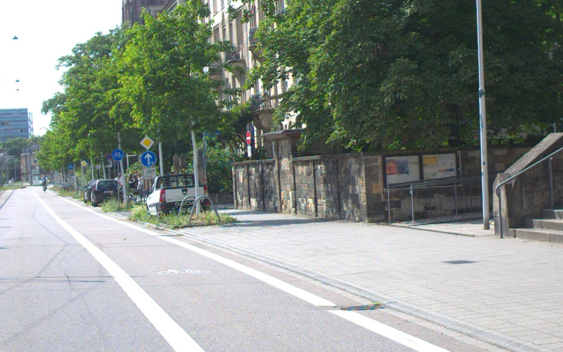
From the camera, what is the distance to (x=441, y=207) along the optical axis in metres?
34.3

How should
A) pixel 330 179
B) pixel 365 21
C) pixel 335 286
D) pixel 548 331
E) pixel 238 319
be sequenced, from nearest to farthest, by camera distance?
pixel 548 331
pixel 238 319
pixel 335 286
pixel 365 21
pixel 330 179

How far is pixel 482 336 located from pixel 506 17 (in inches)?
864

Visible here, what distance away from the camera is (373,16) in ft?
108

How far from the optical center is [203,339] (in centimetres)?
1302

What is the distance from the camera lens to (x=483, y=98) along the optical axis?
32.5 meters

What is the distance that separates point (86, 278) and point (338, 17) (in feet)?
48.0

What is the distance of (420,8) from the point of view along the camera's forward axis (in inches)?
1308

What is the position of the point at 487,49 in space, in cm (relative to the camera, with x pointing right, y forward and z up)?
(501, 3406, 305)

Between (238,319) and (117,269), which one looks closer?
(238,319)

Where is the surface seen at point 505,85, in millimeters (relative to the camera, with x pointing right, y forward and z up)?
(5443, 34082, 2185)

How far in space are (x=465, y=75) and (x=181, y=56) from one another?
10004 mm

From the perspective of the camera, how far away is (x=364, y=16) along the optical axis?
32689mm

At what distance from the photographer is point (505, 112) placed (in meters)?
33.7

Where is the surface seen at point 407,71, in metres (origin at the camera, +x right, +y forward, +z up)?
(2.89, 32.24, 2.38)

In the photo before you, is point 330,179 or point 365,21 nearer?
point 365,21

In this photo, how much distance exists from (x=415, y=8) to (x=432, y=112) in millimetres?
2594

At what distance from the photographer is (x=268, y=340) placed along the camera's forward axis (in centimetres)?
1287

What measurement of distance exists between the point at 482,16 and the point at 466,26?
0.51 meters

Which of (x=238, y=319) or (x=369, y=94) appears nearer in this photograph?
(x=238, y=319)

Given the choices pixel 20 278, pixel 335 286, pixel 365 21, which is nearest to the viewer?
pixel 335 286

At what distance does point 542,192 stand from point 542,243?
205 cm

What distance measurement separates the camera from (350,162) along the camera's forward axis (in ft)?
121
